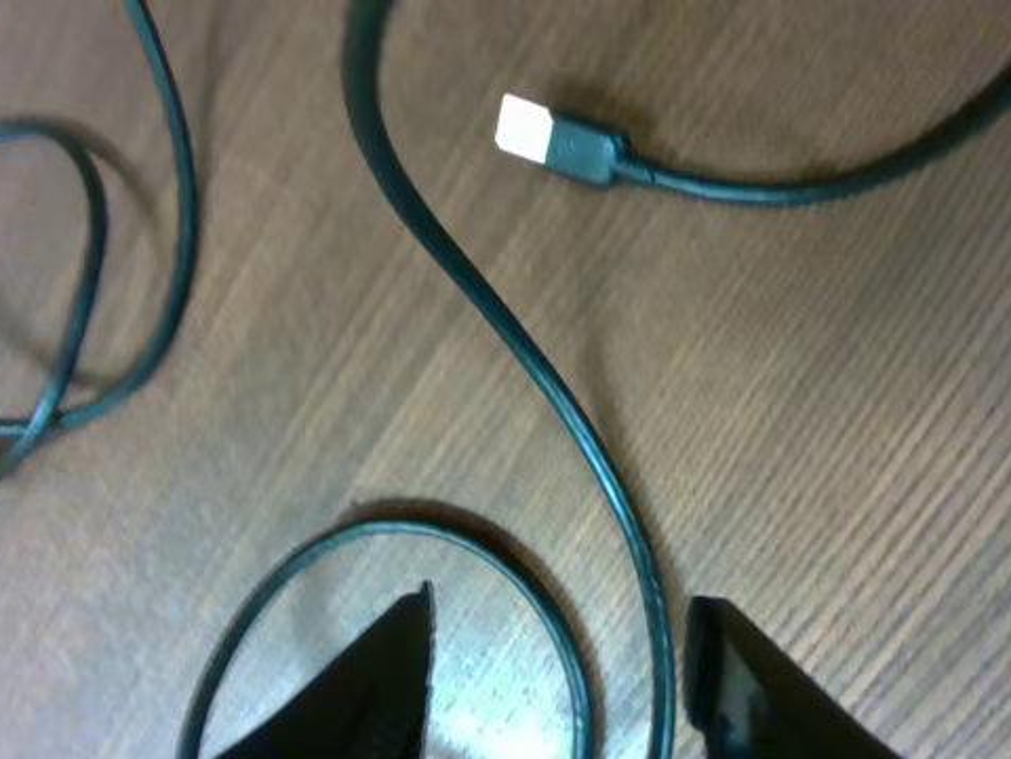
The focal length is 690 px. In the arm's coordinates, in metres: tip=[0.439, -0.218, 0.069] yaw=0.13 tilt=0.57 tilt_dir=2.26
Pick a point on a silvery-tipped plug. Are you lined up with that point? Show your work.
Silvery-tipped plug: at (527, 129)
Spot straight below the gripper: (671, 535)
Offset right in the image ≈ -0.035 m
Offset up in the image ≈ 0.102 m
Image right, in the arm's axes = (cos(yaw), sin(yaw)) = (cos(0.13), sin(0.13)) = (0.992, 0.130)
Image up, in the arm's axes = (-sin(yaw), cos(yaw)) = (-0.130, 0.992)
Move = offset right × image right + offset up × image up = -0.035 × (0.992, 0.130) + 0.102 × (-0.130, 0.992) = (-0.048, 0.097) m
Goal = tip + move = (0.439, -0.218) + (-0.048, 0.097) = (0.391, -0.121) m
Length of the move = √((-0.048)² + 0.097²) = 0.108 m
Lined up (within 0.02 m)? 0.108 ≥ 0.02, so no
